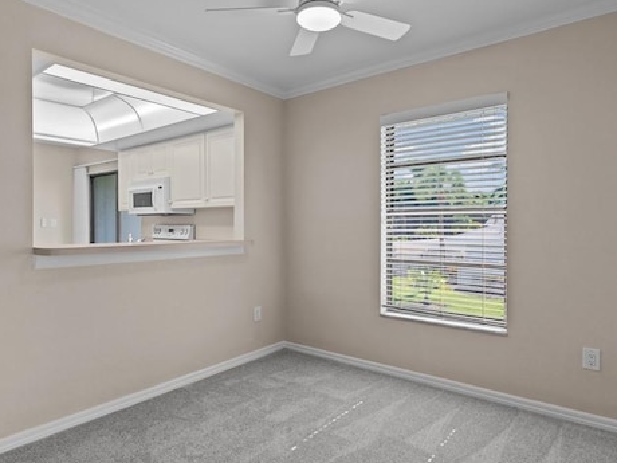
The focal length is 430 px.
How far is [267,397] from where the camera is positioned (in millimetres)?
2897

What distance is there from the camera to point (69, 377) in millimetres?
2521

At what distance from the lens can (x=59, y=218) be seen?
584 centimetres

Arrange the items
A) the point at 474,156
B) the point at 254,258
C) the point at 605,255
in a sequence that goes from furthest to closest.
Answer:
1. the point at 254,258
2. the point at 474,156
3. the point at 605,255

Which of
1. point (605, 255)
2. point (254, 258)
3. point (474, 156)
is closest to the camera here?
point (605, 255)

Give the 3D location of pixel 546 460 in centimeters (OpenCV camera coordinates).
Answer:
(119, 114, 209)

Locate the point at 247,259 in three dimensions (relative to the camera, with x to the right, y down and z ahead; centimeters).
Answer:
(-53, 25, 369)

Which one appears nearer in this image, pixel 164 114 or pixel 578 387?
pixel 578 387

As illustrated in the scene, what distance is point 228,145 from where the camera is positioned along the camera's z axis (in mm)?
4038

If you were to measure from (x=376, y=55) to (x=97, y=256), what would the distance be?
238 centimetres

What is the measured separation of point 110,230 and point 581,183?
17.8 ft

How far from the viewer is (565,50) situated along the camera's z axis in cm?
255

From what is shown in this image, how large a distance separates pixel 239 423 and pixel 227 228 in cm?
223

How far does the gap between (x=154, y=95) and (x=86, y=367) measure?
191 centimetres

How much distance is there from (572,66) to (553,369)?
183 cm

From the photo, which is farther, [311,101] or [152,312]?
[311,101]

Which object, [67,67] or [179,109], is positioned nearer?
[67,67]

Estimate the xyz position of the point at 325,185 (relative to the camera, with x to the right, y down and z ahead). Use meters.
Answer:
(0.15, -0.40, 3.73)

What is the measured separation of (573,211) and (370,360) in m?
1.84

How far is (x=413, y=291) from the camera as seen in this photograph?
326 centimetres

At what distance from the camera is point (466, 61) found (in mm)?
2948

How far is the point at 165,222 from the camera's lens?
498cm

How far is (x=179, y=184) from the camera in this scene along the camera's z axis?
4507 mm
